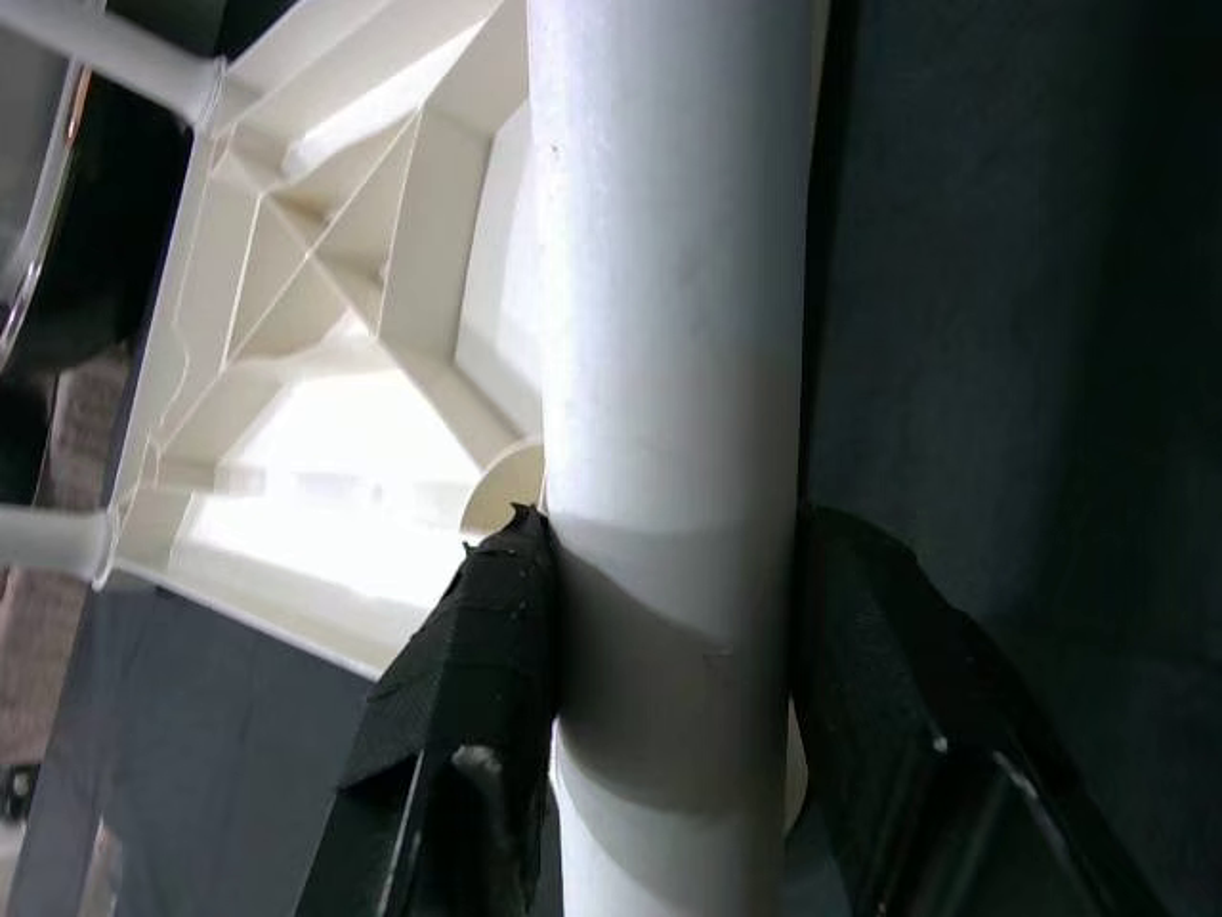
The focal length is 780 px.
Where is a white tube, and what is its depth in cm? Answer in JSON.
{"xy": [673, 106], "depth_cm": 7.5}
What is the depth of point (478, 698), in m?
0.065
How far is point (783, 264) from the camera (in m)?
0.081
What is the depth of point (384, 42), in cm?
36.2
